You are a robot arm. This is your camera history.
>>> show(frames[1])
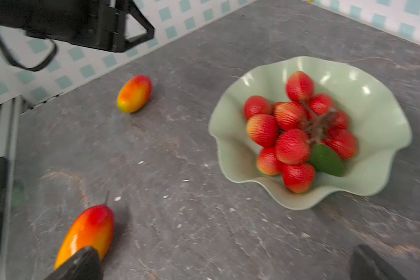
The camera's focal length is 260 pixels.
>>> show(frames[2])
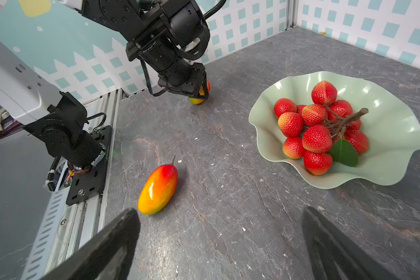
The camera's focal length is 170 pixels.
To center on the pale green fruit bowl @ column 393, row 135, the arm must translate right.
